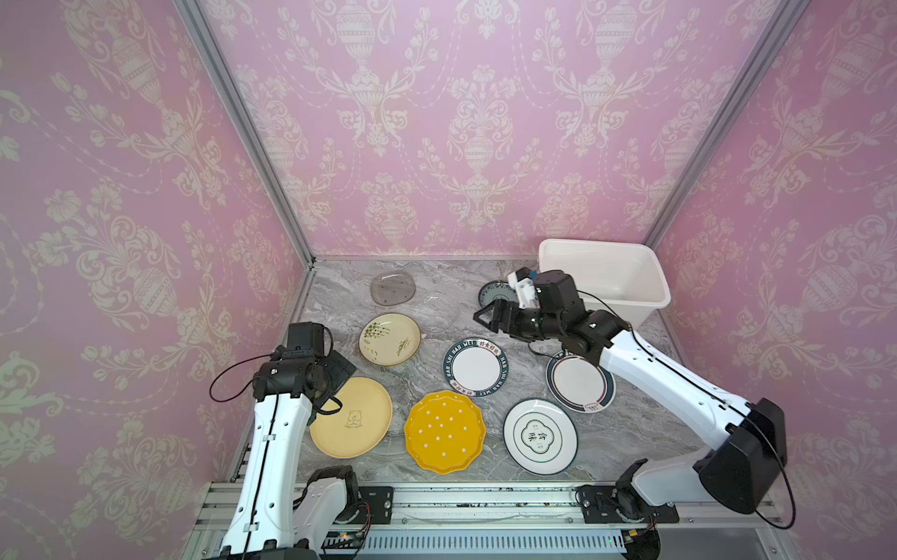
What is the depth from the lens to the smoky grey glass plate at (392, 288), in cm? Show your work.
Edge pixels: (370, 288), (415, 288)
Real size ≈ 14.6 cm
Size in pixels = 415 − 370 = 45 px
Focal length ≈ 350 px
Distance = focal length × real size / size in pixels = 350 × 14.6 / 45 = 113.6 cm
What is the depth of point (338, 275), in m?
1.19
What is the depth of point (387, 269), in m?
1.21
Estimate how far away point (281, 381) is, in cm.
49.7
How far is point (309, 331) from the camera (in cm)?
58.9
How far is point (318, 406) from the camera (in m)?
0.66
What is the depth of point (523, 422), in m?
0.87
